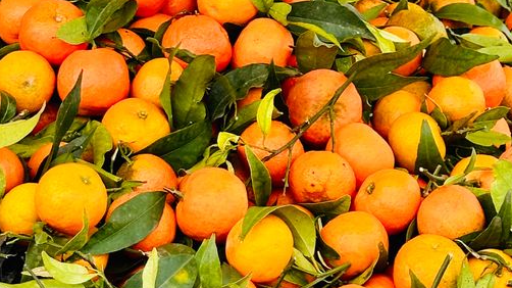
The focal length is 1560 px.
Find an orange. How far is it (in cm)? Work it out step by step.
Location: (70, 197)
Edge pixels: (36, 206), (105, 189)
Size in pixels = √((105 - 36)² + (206 - 189)²) = 71 px
Physical size ≈ 6.1 cm
Distance from the camera = focal length × physical size / size in pixels = 1560 × 6.1 / 71 = 134.0 cm
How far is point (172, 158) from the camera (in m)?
1.42
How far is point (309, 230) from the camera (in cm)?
136.2
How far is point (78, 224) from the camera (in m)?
1.33
